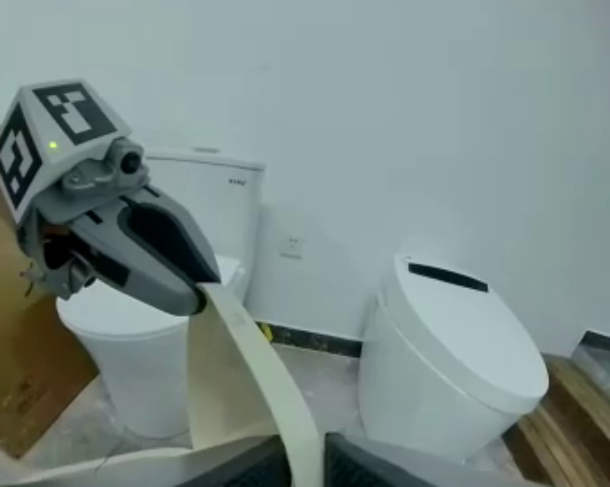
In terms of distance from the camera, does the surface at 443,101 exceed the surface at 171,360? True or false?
True.
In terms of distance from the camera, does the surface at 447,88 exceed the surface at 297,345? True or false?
False.
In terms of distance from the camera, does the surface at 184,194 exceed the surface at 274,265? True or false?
False.
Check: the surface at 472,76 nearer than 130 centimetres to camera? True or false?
True.
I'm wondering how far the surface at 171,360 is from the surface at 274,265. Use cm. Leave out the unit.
60.6
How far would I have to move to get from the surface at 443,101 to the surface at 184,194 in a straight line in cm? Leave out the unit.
92.4
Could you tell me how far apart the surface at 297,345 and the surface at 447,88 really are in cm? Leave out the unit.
117.8
